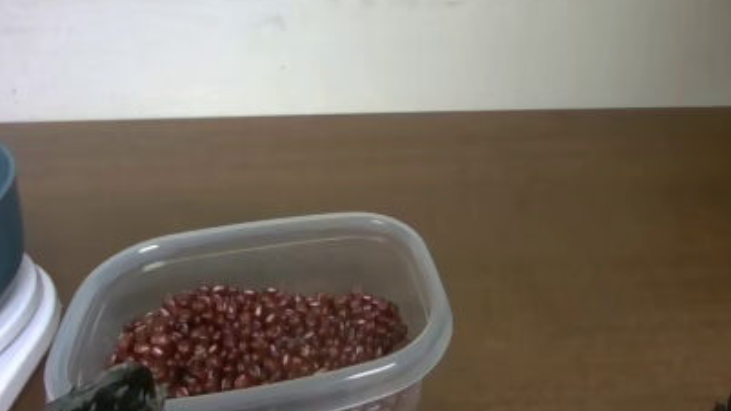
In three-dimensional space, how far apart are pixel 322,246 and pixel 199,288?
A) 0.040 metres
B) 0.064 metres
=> B)
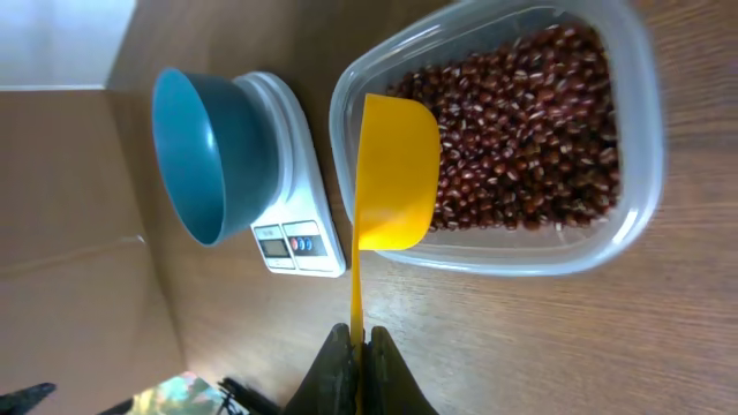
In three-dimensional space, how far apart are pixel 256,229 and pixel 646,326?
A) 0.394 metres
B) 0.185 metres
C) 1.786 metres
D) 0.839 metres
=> A)
